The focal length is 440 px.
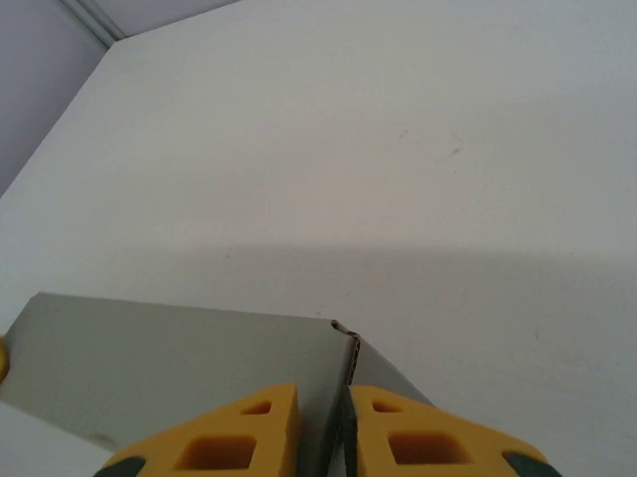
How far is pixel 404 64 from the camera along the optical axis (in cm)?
29.9

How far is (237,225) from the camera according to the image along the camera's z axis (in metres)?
0.292

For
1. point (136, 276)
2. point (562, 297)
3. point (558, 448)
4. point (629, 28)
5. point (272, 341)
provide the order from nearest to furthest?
point (272, 341) → point (558, 448) → point (562, 297) → point (629, 28) → point (136, 276)

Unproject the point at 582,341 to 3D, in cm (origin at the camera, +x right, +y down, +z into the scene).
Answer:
(10.1, 3.9, 16.2)

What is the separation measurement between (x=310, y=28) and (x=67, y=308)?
1.045ft

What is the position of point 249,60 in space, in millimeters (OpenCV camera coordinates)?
(-65, -166, 410)

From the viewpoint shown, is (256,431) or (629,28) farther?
(629,28)

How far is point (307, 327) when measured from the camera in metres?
0.112

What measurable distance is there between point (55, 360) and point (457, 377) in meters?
0.153

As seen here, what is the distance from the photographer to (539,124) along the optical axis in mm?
222

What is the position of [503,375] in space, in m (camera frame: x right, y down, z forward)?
(0.073, 0.054, 0.169)

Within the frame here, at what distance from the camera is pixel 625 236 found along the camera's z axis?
17.4 centimetres

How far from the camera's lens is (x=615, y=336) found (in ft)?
0.518

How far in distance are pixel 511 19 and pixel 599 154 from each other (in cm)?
12.5

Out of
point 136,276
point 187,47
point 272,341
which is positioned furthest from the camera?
point 187,47

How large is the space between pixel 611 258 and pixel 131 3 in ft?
2.082

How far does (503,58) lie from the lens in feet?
0.847

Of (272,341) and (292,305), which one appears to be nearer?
(272,341)

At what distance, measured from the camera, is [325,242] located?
248 millimetres

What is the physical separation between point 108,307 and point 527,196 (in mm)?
186

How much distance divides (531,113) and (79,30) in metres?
0.627

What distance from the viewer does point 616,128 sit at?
0.201 meters

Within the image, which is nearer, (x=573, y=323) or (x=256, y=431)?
(x=256, y=431)
